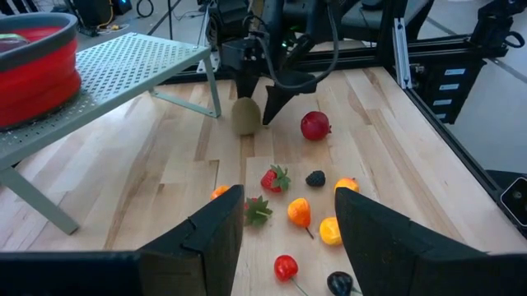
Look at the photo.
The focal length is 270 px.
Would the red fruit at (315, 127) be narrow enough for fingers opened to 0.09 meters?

yep

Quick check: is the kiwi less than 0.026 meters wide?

nope

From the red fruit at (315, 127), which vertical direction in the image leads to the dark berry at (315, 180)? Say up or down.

down

